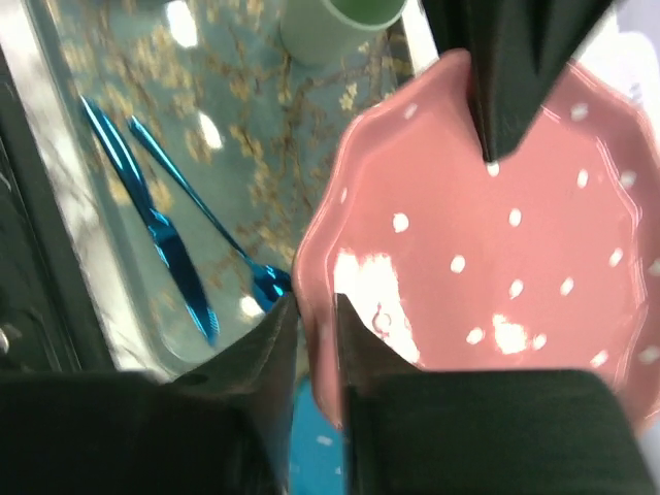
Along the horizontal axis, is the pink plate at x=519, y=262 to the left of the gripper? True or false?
False
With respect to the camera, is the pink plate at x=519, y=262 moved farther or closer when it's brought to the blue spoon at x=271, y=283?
Farther
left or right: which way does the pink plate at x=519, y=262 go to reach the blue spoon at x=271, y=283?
Left
